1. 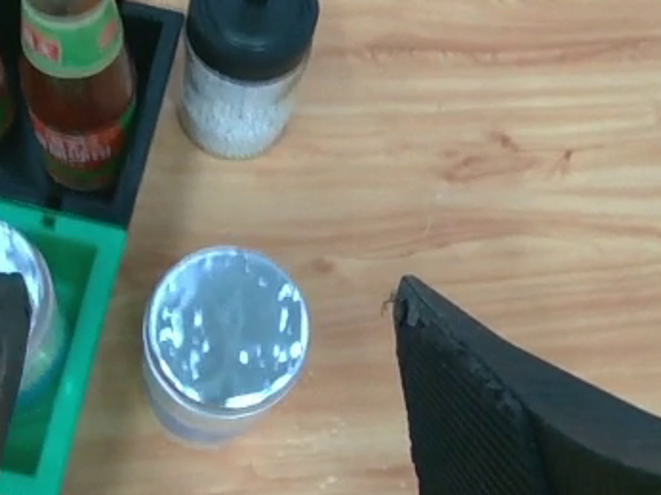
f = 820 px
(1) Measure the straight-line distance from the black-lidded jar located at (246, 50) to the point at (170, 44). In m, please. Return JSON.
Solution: {"result_m": 0.048}
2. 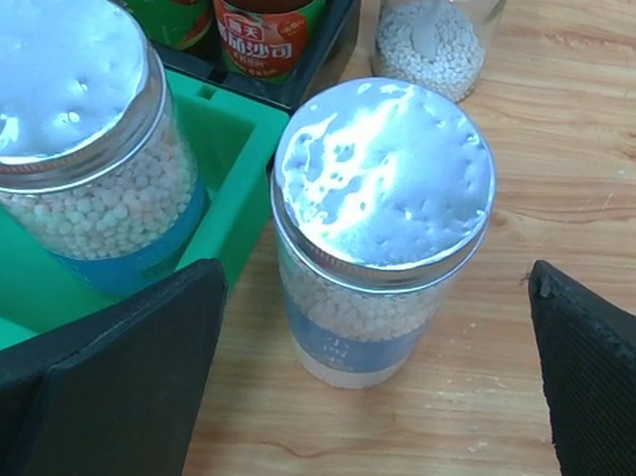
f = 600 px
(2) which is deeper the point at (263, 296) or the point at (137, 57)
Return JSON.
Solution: {"result": "point at (263, 296)"}
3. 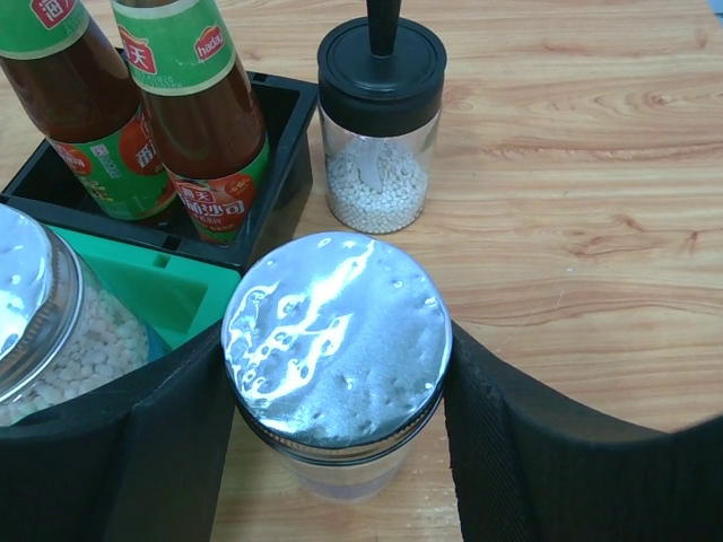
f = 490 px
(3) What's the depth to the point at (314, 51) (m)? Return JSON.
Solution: {"result_m": 0.395}
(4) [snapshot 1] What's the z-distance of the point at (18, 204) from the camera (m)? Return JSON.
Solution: {"result_m": 0.357}
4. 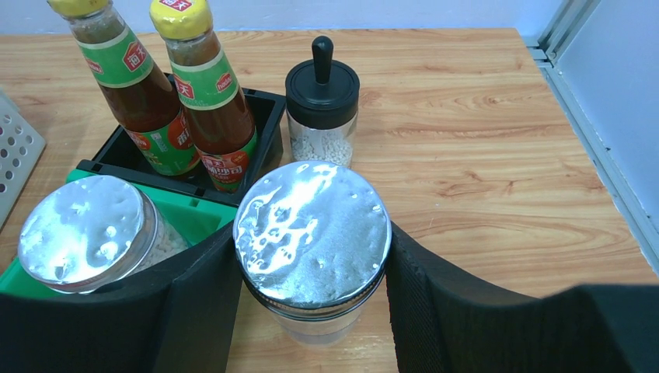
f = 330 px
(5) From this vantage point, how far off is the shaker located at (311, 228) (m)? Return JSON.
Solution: {"result_m": 0.116}
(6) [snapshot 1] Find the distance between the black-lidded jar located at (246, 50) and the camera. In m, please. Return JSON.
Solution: {"result_m": 0.372}
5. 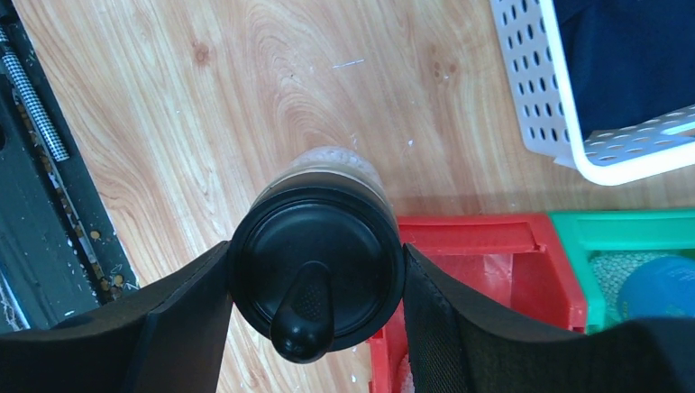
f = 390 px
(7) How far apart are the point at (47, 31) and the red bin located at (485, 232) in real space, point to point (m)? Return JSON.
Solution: {"result_m": 0.337}
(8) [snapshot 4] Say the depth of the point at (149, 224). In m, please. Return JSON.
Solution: {"result_m": 0.166}
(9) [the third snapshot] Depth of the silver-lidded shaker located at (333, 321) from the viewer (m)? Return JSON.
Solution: {"result_m": 0.118}
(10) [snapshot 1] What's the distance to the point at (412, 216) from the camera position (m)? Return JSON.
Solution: {"result_m": 0.480}
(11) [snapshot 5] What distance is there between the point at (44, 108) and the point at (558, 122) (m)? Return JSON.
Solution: {"result_m": 0.366}
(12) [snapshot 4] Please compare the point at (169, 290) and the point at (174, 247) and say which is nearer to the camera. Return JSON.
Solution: {"result": "point at (169, 290)"}
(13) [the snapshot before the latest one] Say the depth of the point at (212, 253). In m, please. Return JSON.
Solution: {"result_m": 0.104}
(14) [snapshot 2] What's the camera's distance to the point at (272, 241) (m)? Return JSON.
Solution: {"result_m": 0.304}
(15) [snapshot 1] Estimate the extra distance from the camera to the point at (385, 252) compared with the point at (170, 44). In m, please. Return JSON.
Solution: {"result_m": 0.074}
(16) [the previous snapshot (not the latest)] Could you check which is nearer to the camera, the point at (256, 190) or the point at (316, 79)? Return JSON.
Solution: {"result": "point at (256, 190)"}
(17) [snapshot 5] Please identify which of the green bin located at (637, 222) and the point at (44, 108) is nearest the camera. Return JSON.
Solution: {"result": "green bin located at (637, 222)"}
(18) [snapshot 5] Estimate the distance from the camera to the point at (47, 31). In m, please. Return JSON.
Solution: {"result_m": 0.268}
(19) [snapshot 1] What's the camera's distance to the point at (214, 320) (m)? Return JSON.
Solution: {"result_m": 0.285}
